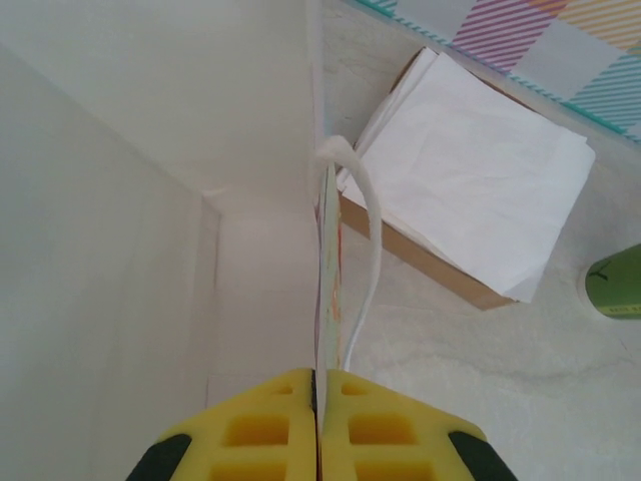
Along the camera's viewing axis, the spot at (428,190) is 372 mm out.
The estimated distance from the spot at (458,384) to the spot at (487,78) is 395 mm.
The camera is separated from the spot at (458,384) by 385 mm.
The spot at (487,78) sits 523 mm from the camera.
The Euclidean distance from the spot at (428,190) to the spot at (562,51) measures 282 mm.
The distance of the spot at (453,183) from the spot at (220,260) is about 232 mm.
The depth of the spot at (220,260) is 361 mm.
